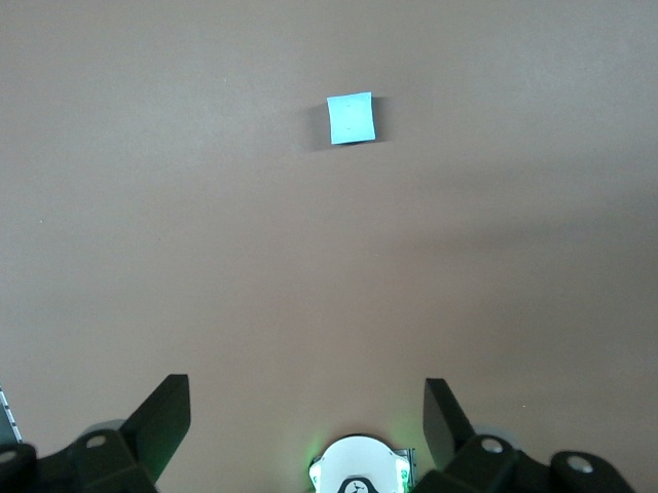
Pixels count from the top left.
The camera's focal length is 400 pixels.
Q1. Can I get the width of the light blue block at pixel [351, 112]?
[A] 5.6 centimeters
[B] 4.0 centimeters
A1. [A] 5.6 centimeters

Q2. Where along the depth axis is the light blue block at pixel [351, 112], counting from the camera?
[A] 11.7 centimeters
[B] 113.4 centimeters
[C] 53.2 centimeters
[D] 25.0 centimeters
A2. [C] 53.2 centimeters

